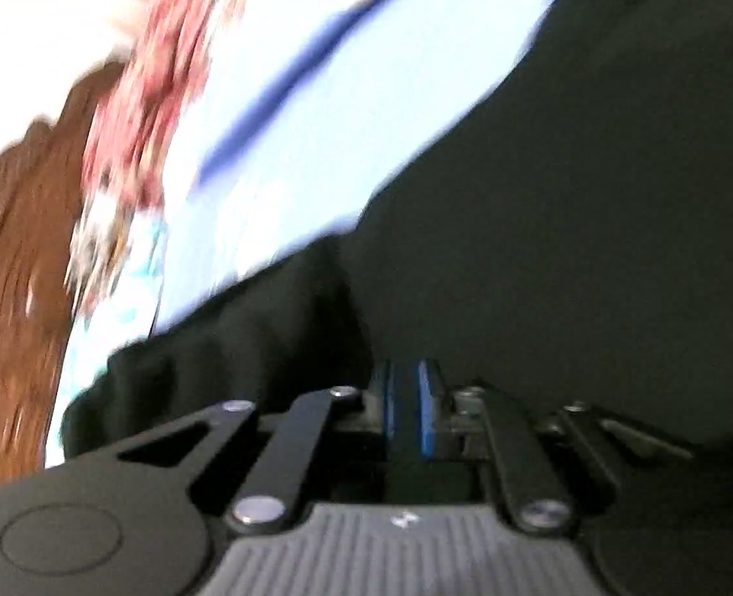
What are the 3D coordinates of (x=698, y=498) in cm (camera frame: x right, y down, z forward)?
(4.7, 3.0, 5.3)

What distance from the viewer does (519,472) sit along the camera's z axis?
68 millimetres

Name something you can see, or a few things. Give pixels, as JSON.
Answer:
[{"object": "brown furry mass", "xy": [3, 261]}, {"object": "pants", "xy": [674, 196]}]

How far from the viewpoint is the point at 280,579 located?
50mm

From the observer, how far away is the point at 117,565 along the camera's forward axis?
0.048m

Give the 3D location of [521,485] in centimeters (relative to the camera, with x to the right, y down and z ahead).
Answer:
(2.2, 2.8, 6.4)

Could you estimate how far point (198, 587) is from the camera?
0.048 m

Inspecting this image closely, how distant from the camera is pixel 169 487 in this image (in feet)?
0.212

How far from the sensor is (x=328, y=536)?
0.188ft

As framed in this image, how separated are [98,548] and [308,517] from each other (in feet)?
0.098

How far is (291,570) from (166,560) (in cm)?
1.6

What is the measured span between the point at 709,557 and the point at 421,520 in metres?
0.039

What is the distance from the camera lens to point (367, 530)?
0.192ft

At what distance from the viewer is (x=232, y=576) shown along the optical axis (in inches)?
1.97
